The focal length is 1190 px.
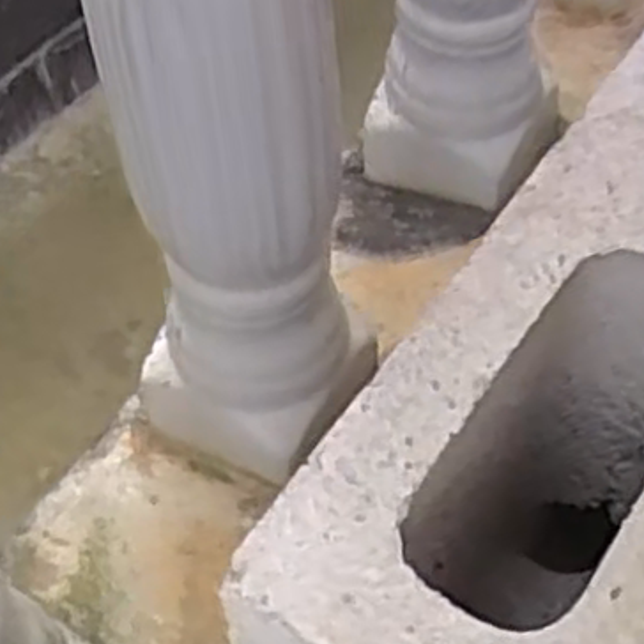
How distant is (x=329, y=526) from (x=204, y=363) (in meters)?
0.23

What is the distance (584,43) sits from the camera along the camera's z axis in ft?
2.69

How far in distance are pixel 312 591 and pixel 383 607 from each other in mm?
20

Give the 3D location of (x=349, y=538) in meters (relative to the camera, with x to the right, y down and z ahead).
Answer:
(0.008, 0.062, 0.346)

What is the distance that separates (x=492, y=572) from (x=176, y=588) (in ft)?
0.51

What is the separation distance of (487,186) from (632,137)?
0.864ft

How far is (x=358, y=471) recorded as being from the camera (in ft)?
1.18

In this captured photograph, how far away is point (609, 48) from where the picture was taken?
32.18 inches

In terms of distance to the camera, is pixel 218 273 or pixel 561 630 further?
pixel 218 273

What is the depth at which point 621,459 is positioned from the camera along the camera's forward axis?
512 millimetres

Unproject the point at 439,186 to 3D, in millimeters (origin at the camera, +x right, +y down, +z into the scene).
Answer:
(72, -83, 725)

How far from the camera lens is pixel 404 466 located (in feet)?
1.18

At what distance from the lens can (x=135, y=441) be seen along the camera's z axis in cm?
64.8

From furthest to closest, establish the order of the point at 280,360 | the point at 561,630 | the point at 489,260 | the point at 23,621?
the point at 280,360 > the point at 23,621 > the point at 489,260 > the point at 561,630

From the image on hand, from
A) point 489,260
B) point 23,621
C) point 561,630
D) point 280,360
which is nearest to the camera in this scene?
point 561,630

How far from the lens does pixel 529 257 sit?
40.7 centimetres

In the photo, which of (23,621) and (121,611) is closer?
(23,621)

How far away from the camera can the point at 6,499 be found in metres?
2.60

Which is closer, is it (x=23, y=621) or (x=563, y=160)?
(x=563, y=160)

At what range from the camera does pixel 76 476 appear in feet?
2.07

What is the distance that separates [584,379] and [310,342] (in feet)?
0.47

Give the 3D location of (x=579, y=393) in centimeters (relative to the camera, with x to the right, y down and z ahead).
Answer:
(10.6, 2.9, 48.9)

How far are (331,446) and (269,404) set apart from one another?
0.709 feet
